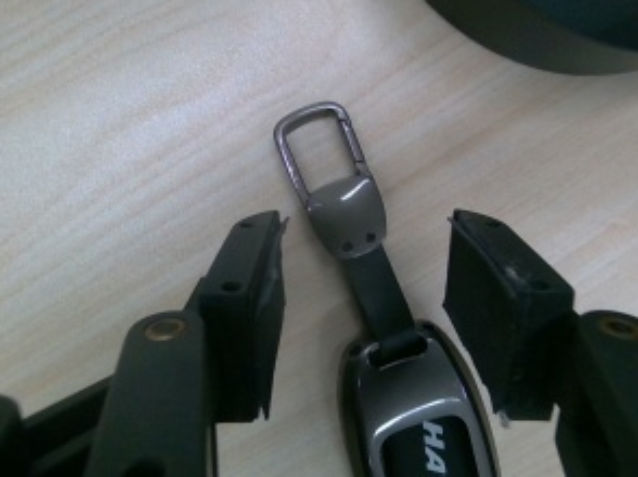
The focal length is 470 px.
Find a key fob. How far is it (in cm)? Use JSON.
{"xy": [411, 408], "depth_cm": 12.1}
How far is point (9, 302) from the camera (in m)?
0.127
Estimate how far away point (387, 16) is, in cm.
13.0
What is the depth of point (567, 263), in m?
0.146
